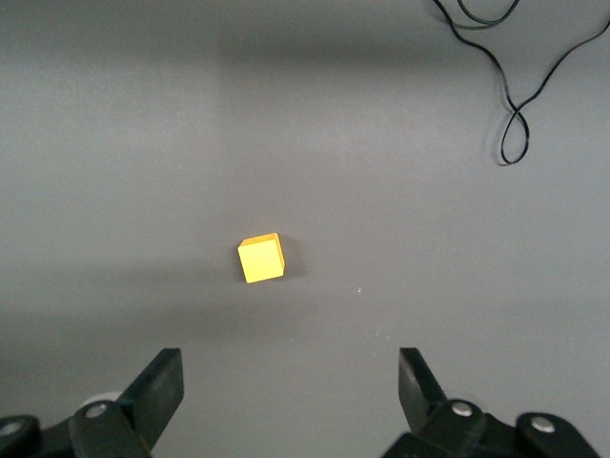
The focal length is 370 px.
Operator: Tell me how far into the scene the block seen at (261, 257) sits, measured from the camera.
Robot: 483 mm
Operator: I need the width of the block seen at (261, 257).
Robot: 55 mm
